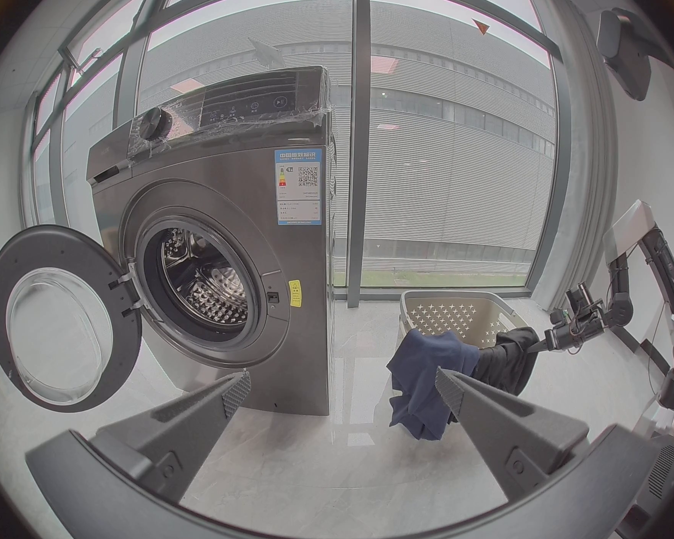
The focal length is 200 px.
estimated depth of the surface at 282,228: 0.291 metres
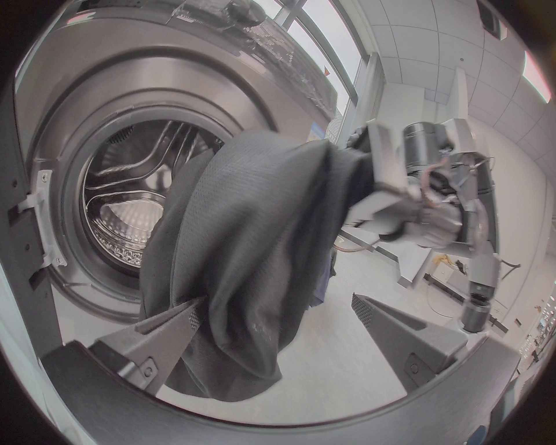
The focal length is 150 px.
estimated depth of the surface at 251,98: 0.183 metres
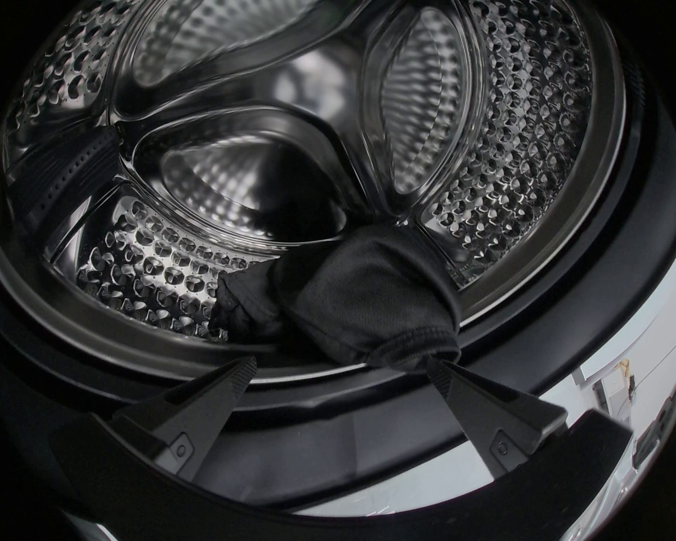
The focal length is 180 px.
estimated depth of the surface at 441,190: 0.282 metres
